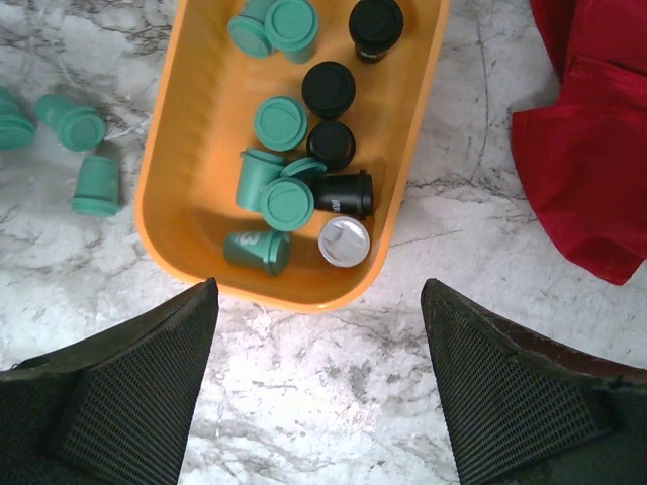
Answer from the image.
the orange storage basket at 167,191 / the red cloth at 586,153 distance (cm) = 29
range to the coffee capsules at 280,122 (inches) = 10
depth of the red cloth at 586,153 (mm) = 271
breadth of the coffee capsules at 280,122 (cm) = 4
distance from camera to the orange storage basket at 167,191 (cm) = 28
